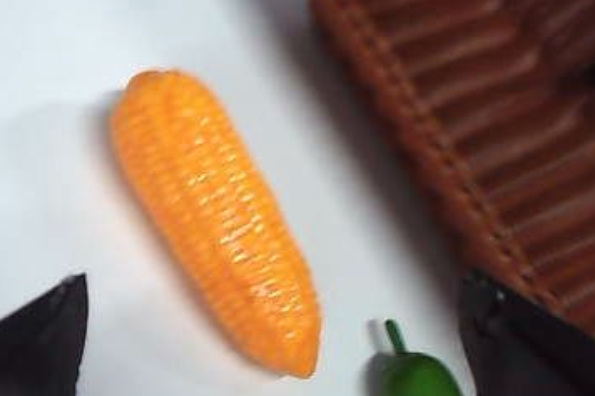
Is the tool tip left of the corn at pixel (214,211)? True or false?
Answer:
False
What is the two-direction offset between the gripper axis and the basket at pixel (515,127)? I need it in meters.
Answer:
Right by 0.137 m and down by 0.072 m
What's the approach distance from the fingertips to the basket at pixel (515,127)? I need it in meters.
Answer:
About 0.307 m
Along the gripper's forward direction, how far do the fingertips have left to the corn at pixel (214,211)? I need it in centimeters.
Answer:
About 15.4 cm
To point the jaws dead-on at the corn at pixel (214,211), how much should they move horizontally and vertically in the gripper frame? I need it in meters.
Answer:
Left by 0.024 m and down by 0.053 m
